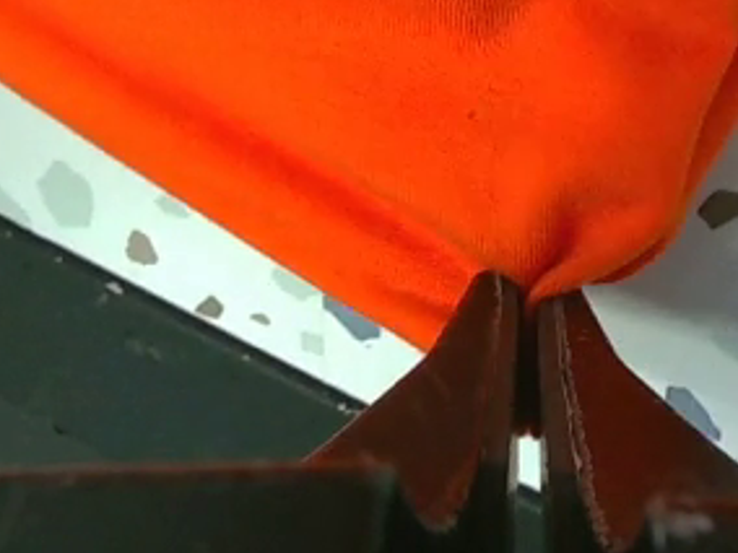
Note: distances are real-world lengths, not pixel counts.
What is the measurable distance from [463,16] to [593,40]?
0.057 ft

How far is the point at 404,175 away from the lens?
152 millimetres

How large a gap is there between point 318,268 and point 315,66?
43mm

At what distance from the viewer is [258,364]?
0.765 ft

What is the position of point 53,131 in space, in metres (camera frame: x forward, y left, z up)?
(0.232, 0.067, 0.032)

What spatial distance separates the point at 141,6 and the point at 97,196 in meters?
0.077

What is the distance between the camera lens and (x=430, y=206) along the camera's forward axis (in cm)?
15.2

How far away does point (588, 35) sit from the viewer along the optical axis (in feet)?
0.400

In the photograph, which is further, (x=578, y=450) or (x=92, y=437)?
(x=92, y=437)

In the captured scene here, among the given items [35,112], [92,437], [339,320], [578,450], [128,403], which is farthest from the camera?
[92,437]

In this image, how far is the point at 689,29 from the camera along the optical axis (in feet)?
0.394

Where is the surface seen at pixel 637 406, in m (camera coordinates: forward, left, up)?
(0.093, -0.025, -0.012)

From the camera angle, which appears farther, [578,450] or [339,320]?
[339,320]

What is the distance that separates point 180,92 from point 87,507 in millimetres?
151

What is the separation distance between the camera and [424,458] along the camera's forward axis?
8.3 centimetres

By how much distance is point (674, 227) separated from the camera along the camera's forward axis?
5.34 inches

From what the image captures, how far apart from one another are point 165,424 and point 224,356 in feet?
0.127

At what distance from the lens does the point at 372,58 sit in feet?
0.469

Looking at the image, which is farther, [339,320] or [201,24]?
[339,320]

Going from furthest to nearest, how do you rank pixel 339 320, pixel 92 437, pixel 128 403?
pixel 92 437 → pixel 128 403 → pixel 339 320

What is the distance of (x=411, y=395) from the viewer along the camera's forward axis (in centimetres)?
9.9

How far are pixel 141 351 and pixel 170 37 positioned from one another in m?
0.107

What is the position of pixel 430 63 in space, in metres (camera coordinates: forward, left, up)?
(0.137, -0.008, 0.029)
